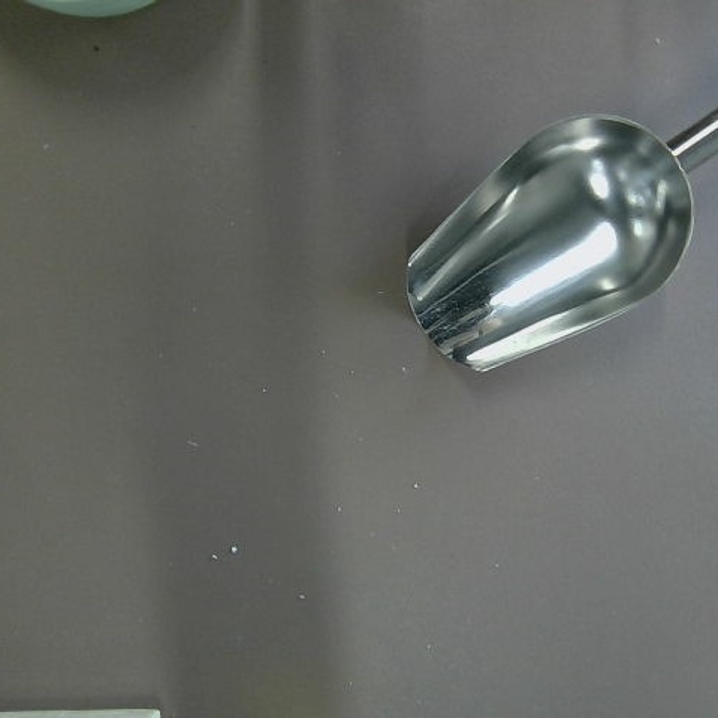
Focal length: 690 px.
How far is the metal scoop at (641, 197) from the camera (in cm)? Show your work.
True size ≈ 8.1 cm
Edge pixels: (585, 116), (682, 255)
Apparent size = sqrt((682 - 585)^2 + (255 - 116)^2) = 169 px
Depth = focal length * true size / apparent size = 690 * 8.1 / 169 = 33.1 cm
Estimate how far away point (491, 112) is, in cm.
37.2
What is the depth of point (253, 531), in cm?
36.9
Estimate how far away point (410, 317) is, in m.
0.372
